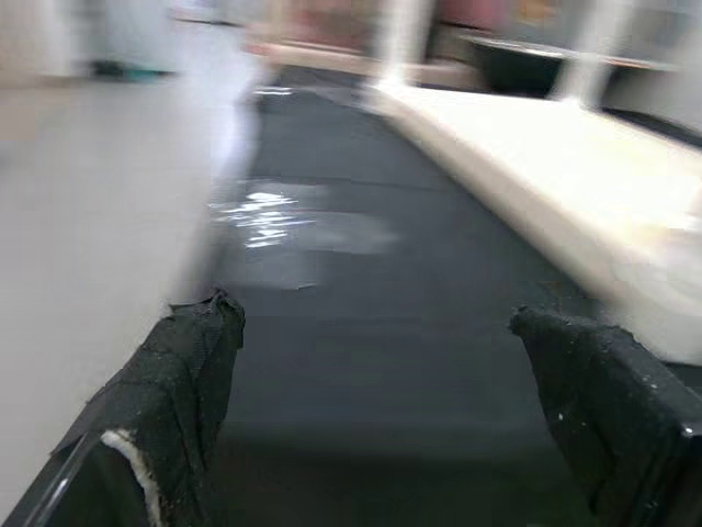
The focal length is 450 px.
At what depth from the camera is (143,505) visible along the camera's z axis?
6.0 centimetres

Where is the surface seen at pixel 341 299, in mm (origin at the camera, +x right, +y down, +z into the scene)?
(-9, 19, 251)

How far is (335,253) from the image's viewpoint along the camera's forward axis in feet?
0.951

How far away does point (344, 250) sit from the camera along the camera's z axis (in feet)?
0.966

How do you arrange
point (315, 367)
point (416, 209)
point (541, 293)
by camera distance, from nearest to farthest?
1. point (315, 367)
2. point (541, 293)
3. point (416, 209)

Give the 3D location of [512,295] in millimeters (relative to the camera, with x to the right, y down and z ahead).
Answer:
(95, 19, 276)

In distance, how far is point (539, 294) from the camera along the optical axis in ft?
0.920

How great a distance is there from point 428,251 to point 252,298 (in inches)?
5.01

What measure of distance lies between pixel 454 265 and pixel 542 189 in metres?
0.110

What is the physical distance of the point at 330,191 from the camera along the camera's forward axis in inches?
14.52

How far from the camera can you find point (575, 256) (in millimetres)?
317

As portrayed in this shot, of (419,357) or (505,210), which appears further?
(505,210)

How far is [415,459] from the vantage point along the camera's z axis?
6.94 inches

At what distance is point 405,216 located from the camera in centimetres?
34.9

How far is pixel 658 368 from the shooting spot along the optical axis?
70mm

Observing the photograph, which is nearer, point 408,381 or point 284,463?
point 284,463

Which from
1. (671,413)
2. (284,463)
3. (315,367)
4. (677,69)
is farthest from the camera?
(677,69)

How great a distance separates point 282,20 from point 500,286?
38.69 inches

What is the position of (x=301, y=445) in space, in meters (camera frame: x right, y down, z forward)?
(-0.022, 0.069, 0.173)

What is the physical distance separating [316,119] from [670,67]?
2.594ft

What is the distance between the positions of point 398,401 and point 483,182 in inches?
10.24

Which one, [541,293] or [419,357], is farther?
[541,293]

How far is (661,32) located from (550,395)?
1.056m
